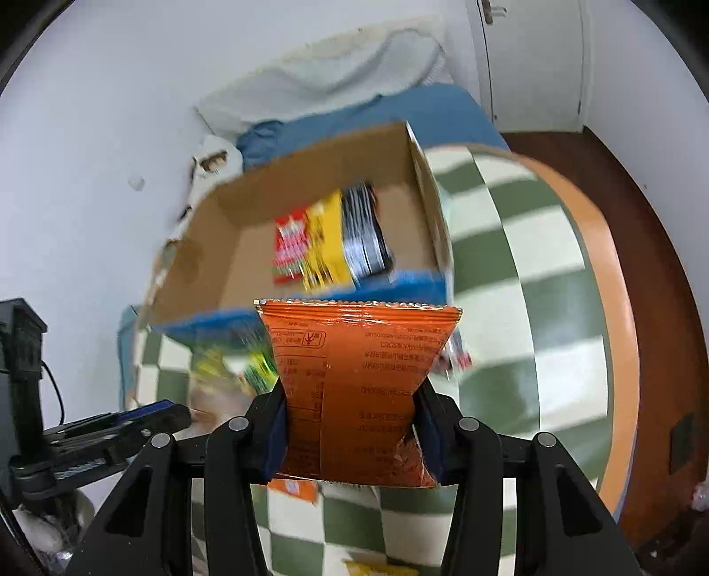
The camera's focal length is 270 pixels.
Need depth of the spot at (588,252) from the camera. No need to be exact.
22 cm
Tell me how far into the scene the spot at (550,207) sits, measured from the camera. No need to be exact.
26 cm
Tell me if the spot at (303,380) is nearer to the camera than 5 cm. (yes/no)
no
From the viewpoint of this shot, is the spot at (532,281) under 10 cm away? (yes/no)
no
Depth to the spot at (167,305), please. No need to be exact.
27 cm
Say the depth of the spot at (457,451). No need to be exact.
6 cm
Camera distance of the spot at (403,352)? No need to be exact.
9 cm
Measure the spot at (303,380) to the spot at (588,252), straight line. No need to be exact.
32 cm
